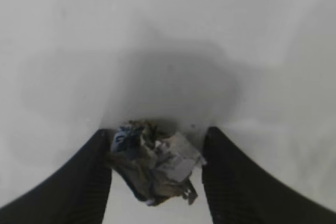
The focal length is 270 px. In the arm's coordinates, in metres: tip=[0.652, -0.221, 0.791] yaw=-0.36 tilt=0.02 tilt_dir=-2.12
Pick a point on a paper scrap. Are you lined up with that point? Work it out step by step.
Paper scrap: at (154, 165)
Going straight down, the gripper lands at: (155, 136)
Offset right in the picture ~ -0.001 m
Offset up in the picture ~ 0.005 m, after correcting for the viewing angle (in raw pixels, the point is below the landing spot)
Picture right, in the arm's axes = (cos(yaw), sin(yaw)) = (cos(-0.36), sin(-0.36)) = (0.936, -0.352)
Picture up, in the arm's axes = (-sin(yaw), cos(yaw)) = (0.352, 0.936)
Move = offset right * picture right + offset up * picture up = -0.001 * (0.936, -0.352) + 0.005 * (0.352, 0.936) = (0.001, 0.005) m
Goal = tip + move = (0.652, -0.221) + (0.001, 0.005) = (0.653, -0.216) m
Length of the move = sqrt(0.001**2 + 0.005**2) = 0.005 m
Lined up (within 0.02 m)? 0.005 < 0.02, so yes
